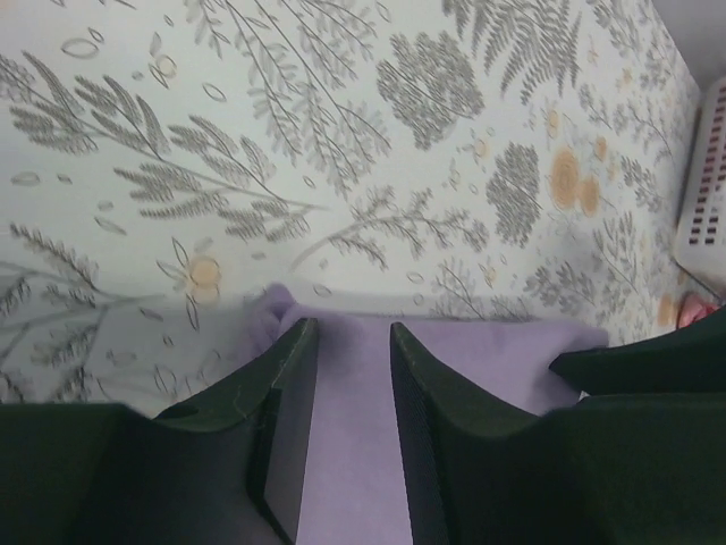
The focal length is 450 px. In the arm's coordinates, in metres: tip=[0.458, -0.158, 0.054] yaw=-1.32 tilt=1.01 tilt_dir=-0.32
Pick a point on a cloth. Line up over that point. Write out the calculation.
Cloth: pixel (477, 353)
Spot straight below the gripper: (291, 315)
Error right in the picture ≈ 0.115 m
Error up in the picture ≈ -0.032 m
Picture right, in the arm's axes = (cos(yaw), sin(yaw)) = (cos(-1.32), sin(-1.32)) = (0.248, -0.969)
Picture up, in the arm's axes = (-sin(yaw), cos(yaw)) = (0.969, 0.248)
Move = error right × picture right + error up × picture up = 0.115 × (0.248, -0.969) + (-0.032) × (0.969, 0.248) = (-0.002, -0.119) m
Goal = tip + move = (0.458, -0.158) + (-0.002, -0.119) = (0.456, -0.277) m
Distance to move = √((-0.002)² + (-0.119)²) = 0.119 m
Lined up before the move (within 0.02 m)? 0.119 ≥ 0.02, so no
